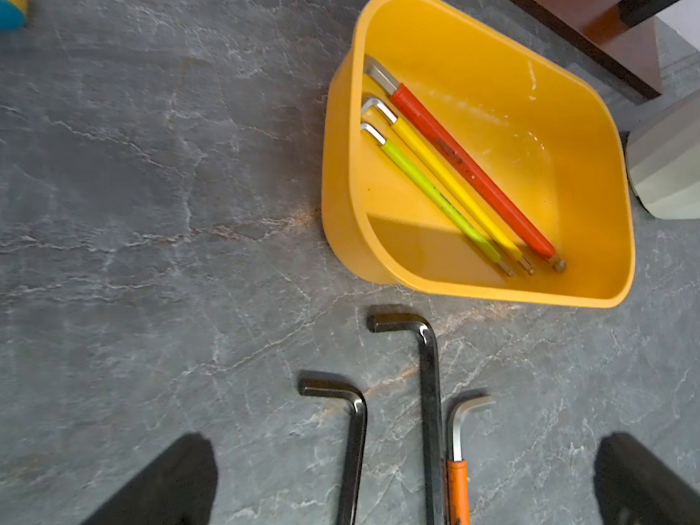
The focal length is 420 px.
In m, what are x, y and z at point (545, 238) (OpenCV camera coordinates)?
(0.158, -0.019, 0.323)

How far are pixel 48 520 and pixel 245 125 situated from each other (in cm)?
18.3

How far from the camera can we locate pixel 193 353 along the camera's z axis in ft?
0.714

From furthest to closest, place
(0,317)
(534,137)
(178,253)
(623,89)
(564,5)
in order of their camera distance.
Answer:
(623,89)
(564,5)
(534,137)
(178,253)
(0,317)

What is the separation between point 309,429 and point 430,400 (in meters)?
0.076

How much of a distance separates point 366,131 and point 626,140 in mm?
357

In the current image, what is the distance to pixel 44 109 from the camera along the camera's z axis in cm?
20.0

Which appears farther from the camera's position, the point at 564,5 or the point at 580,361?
the point at 564,5

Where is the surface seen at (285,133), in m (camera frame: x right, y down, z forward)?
(-0.037, -0.073, 0.251)

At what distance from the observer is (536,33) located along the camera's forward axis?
1.261ft

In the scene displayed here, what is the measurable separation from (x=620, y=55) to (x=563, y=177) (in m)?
0.219

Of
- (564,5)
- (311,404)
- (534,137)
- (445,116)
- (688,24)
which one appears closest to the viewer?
(311,404)

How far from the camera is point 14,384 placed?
18.8 cm

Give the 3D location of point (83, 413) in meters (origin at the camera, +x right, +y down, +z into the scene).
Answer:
(-0.109, 0.057, 0.197)

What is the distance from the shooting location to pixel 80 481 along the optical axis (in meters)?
0.194

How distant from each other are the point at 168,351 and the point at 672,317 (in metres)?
0.492

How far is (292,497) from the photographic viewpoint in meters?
0.231

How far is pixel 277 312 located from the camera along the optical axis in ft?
0.780

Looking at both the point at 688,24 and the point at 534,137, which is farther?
the point at 688,24

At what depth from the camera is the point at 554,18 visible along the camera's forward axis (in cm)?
38.3

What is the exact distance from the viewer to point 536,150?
35.1 centimetres

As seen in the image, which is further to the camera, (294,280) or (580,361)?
(580,361)

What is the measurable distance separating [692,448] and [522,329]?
271 millimetres
